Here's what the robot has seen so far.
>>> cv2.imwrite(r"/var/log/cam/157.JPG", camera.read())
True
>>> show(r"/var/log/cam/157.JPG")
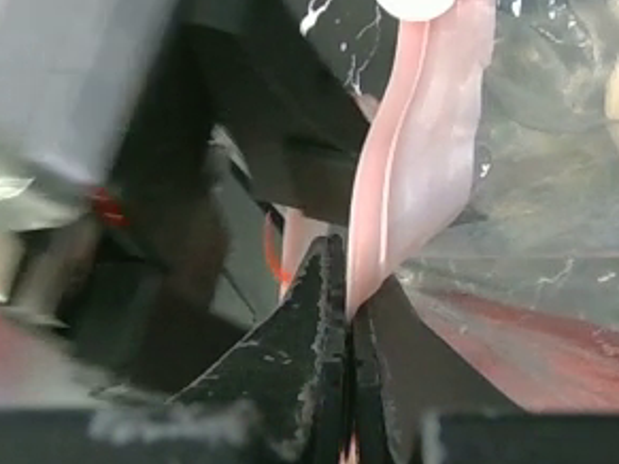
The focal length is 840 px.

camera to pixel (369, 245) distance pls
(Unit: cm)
12.5
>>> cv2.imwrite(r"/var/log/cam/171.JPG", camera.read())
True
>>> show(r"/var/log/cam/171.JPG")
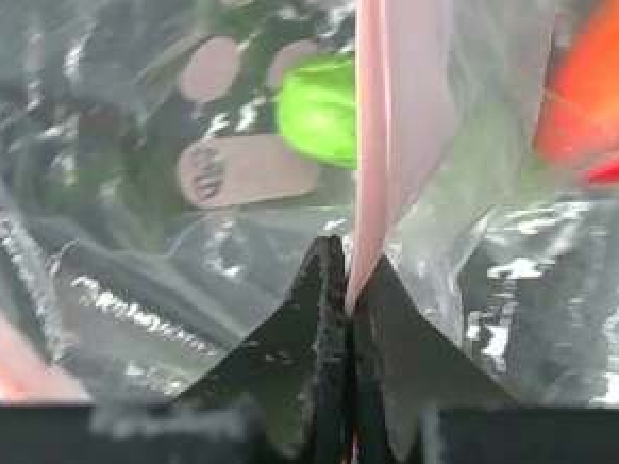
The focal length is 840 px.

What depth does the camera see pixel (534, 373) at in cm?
39.3
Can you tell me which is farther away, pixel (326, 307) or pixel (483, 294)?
pixel (483, 294)
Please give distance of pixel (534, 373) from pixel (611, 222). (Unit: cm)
8.3
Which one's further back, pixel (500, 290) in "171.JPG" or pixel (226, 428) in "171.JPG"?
pixel (500, 290) in "171.JPG"
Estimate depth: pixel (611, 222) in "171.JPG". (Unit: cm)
35.8
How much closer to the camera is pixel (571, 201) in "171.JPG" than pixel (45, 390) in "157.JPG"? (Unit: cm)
41.3
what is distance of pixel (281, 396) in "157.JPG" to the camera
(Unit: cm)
8.2
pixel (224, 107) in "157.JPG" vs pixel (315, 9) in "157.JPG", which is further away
pixel (315, 9) in "157.JPG"
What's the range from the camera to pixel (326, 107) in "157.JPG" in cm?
19.6
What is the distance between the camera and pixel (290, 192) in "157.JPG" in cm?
23.0
